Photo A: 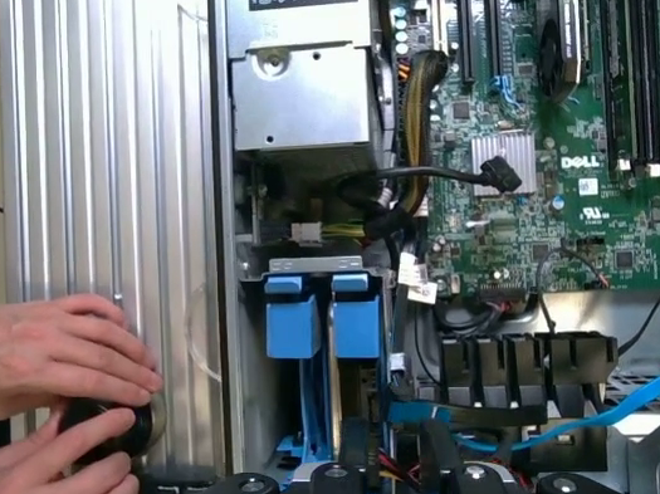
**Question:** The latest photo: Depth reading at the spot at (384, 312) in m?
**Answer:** 0.233 m

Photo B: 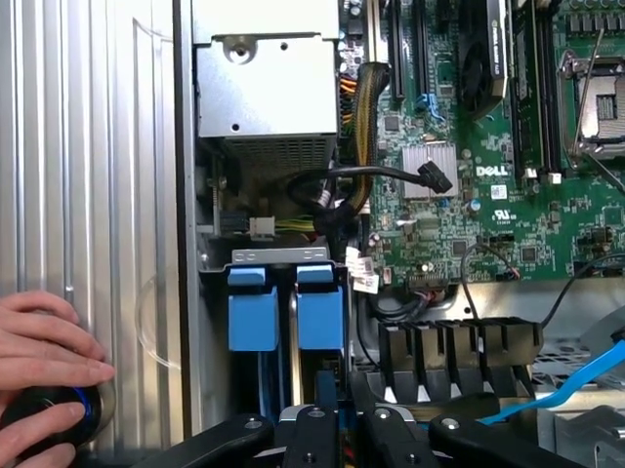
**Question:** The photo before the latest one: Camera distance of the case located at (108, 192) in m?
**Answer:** 0.434 m

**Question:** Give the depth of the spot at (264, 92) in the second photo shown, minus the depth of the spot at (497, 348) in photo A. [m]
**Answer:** -0.112 m

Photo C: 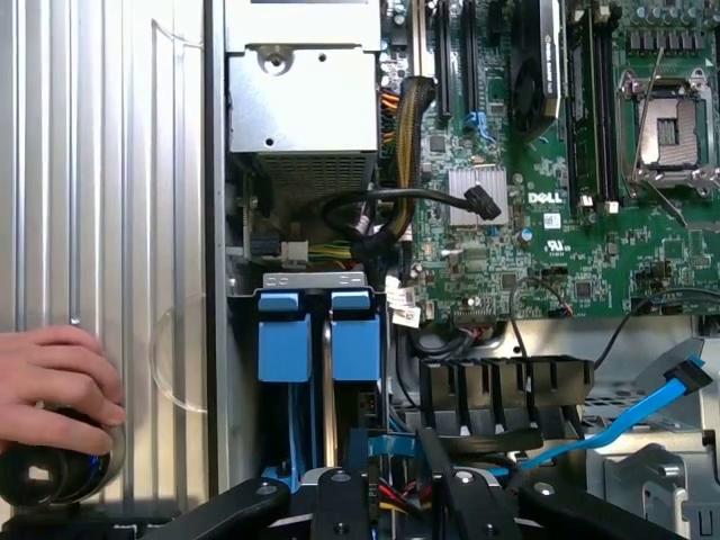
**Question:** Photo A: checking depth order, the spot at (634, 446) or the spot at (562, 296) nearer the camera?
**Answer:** the spot at (634, 446)

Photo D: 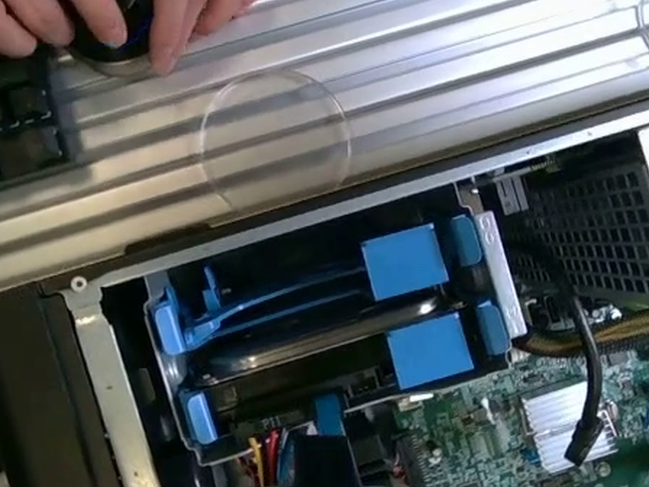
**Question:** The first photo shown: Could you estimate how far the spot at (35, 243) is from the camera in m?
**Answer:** 0.443 m

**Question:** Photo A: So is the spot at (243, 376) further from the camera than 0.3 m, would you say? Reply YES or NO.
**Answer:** NO

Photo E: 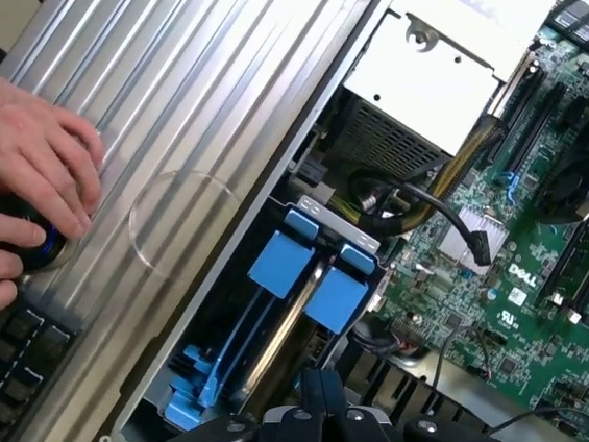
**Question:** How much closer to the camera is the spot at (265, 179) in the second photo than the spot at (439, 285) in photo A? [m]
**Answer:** 0.096 m

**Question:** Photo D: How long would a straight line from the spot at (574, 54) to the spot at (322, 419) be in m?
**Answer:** 0.312 m

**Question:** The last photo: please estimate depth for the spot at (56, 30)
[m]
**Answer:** 0.358 m

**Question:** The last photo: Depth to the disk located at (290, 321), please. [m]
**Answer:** 0.202 m

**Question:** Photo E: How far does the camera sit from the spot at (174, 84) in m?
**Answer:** 0.363 m

